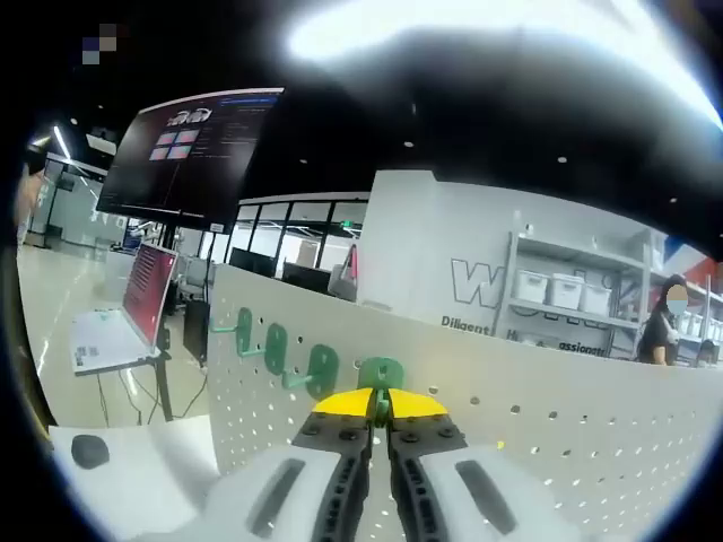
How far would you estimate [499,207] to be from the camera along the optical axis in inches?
92.88

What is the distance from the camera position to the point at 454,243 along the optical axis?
2557mm

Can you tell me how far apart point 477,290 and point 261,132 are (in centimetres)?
246.3

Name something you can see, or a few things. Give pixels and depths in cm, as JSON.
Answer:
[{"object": "green hook assembly", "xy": [382, 378], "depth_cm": 12.5}]

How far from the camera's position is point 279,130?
7.820 feet

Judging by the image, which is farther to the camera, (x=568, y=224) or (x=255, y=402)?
(x=568, y=224)

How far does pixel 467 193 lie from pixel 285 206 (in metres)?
3.38

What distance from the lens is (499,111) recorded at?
1.45 metres

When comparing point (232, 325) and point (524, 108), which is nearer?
point (232, 325)

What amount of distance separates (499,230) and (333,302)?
2.65 metres

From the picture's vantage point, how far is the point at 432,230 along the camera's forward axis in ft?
8.74

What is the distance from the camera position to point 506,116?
1.48m

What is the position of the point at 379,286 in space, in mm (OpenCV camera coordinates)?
(50, 104, 2678)

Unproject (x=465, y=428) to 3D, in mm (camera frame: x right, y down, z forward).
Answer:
(53, 89, 112)

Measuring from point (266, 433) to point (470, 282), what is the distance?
2.54 meters

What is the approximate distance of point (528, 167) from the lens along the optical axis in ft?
6.44

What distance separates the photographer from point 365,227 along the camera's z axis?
2825 mm

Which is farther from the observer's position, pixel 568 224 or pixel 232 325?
pixel 568 224
